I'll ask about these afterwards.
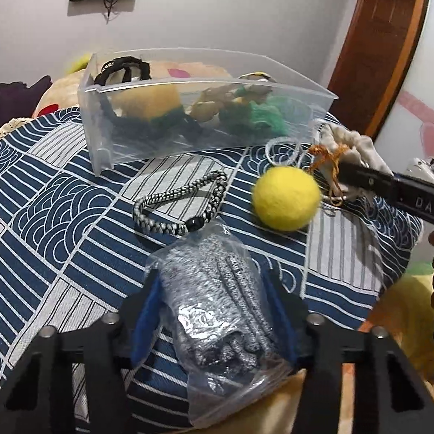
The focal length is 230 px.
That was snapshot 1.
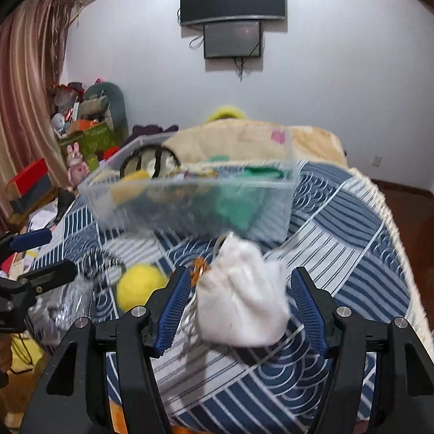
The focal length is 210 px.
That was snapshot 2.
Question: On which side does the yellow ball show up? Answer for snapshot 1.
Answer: right

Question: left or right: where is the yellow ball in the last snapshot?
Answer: left

